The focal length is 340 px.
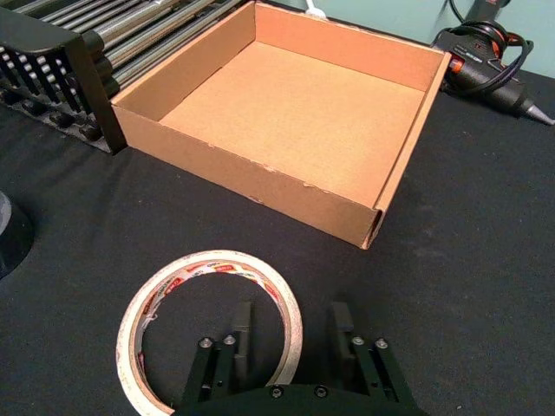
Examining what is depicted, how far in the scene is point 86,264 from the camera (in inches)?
7.98

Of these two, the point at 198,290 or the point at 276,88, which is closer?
the point at 198,290

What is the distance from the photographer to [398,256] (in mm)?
212

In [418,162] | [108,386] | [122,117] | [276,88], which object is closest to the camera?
[108,386]

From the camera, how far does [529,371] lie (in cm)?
17.2

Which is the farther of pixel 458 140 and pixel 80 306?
pixel 458 140

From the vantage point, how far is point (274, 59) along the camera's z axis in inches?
13.64

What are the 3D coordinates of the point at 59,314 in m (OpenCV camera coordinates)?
(-0.120, 0.055, 0.184)

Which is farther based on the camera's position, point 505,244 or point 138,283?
point 505,244

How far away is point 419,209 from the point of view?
0.23 metres

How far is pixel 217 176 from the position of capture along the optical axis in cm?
23.5

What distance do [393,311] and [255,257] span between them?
8.4cm

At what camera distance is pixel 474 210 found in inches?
9.25

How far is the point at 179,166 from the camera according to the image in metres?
0.25

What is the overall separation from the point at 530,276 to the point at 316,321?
0.14 m

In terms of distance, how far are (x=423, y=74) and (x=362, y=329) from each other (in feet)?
0.80

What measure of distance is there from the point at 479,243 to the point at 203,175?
7.51 inches

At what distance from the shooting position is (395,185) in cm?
19.3

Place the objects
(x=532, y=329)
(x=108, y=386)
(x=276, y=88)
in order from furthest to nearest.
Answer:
(x=276, y=88)
(x=532, y=329)
(x=108, y=386)

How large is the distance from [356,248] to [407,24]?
1.002ft

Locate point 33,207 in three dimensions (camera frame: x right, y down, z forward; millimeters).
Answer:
(-166, -4, 228)

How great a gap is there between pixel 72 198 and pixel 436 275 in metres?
0.24

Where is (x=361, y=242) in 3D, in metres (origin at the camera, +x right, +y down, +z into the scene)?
(0.050, 0.018, 0.210)
